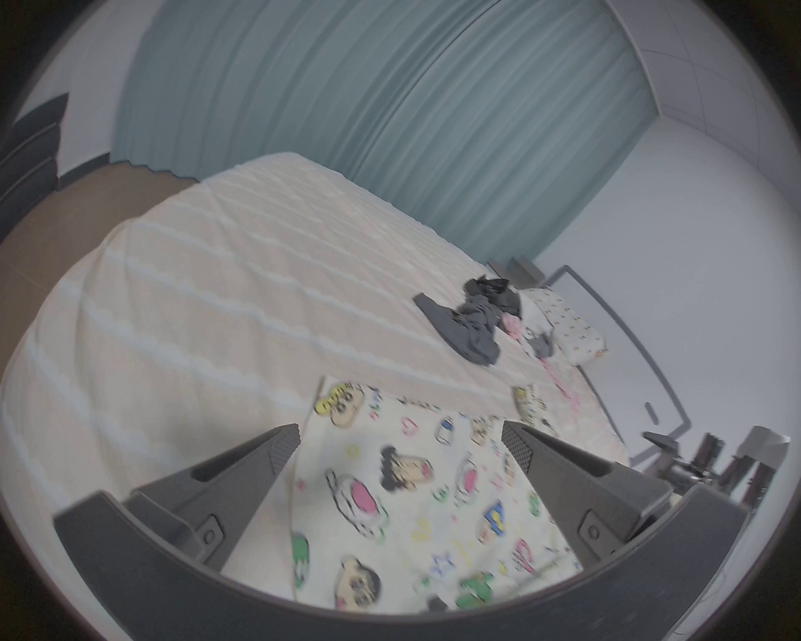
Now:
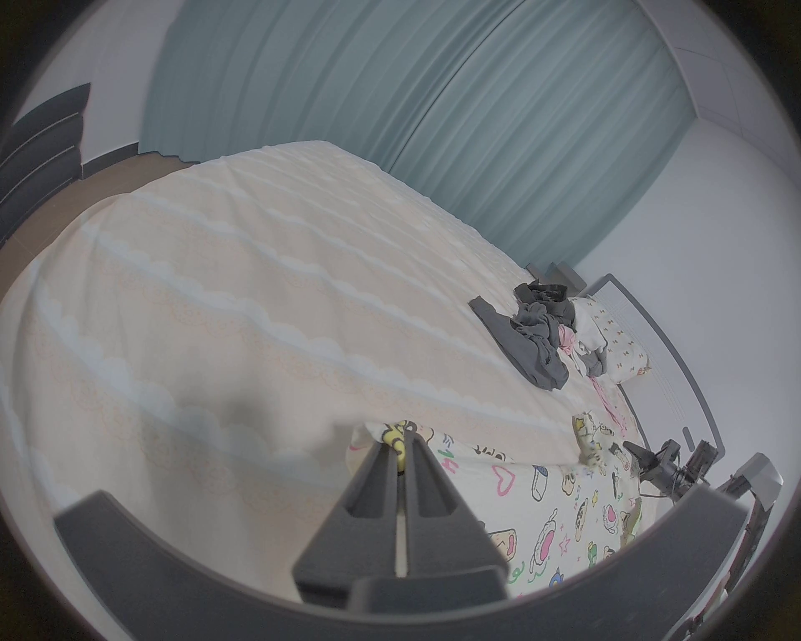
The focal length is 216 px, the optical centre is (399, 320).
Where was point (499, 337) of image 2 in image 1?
[437, 324]
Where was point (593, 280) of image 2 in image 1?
[550, 272]
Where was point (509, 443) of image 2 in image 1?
[436, 399]
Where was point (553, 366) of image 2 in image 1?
[482, 345]
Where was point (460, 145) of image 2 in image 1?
[420, 151]
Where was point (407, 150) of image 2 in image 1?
[370, 157]
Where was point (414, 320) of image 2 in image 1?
[363, 313]
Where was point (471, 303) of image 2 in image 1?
[414, 298]
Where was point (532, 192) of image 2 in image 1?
[490, 192]
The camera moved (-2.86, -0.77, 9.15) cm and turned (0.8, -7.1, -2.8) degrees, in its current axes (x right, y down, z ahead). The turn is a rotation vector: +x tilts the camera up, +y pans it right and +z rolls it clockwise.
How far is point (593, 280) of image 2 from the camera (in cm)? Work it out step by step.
Match in image 1: (550, 272)
Lens distortion: too large to triangulate
Depth ≈ 137.4 cm
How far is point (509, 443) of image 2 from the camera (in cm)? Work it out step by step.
Match in image 1: (436, 399)
Lens distortion: too large to triangulate
Depth ≈ 18.1 cm
